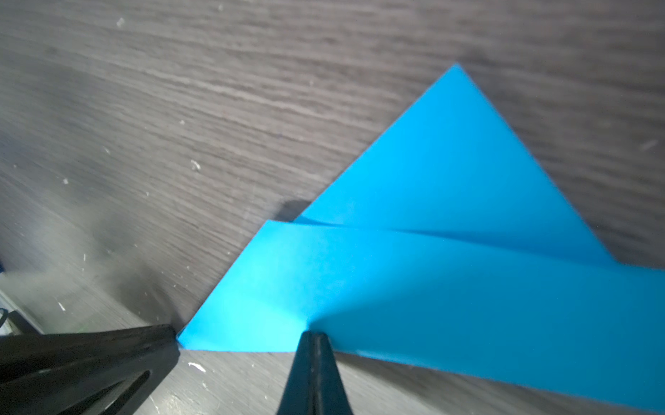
what depth is the point at (x=85, y=238) at
Answer in metres. About 0.152 m.
camera distance: the point at (x=107, y=260) less than the point at (x=297, y=389)? No.
Checking: how far is the point at (x=138, y=241) from my camera right now in metres? About 0.126 m.
What's the distance to the point at (x=86, y=119) from the camera position in metres? About 0.109 m.
Determine whether the point at (x=369, y=324) is located at a distance greater than 0.033 m from the camera. Yes.
Any idea how far the point at (x=85, y=238) is from the point at (x=107, y=260) in metres? About 0.021 m.
